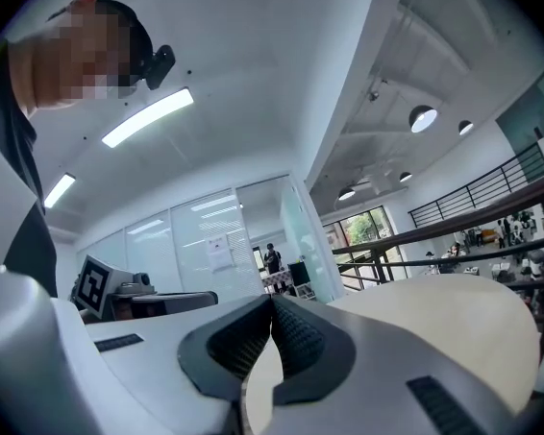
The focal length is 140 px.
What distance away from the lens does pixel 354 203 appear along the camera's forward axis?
15.695ft

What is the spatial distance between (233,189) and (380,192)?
3.988 metres

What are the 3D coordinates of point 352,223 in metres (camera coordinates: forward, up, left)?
(5.421, -0.229, -3.246)

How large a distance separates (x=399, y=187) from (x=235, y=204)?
6381mm

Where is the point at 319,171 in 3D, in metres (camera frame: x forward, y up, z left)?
(1.959, 0.659, -0.676)

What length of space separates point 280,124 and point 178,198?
219.0 cm

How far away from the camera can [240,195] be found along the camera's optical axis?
8.292 ft

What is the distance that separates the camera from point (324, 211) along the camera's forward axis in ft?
14.792

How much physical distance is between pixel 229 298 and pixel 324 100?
2.450 metres

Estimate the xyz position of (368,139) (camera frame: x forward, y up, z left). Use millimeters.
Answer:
(3422, 2250, -2765)

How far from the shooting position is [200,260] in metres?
1.829

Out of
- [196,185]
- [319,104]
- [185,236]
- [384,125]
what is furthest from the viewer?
[384,125]

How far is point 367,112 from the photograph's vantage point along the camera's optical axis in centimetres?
262.2

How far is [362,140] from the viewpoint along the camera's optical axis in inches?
134.66

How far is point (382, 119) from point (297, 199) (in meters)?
3.490

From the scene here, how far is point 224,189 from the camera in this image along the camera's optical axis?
2088 mm

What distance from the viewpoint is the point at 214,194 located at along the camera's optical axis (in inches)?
82.14

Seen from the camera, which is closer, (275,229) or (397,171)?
(275,229)

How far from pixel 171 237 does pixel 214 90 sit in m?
2.247

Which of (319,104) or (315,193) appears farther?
(315,193)

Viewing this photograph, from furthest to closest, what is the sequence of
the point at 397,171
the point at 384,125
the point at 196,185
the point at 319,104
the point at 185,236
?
the point at 397,171 > the point at 384,125 > the point at 196,185 > the point at 185,236 > the point at 319,104

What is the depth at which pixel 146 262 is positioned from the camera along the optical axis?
5.965 feet

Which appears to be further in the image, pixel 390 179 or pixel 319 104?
pixel 390 179
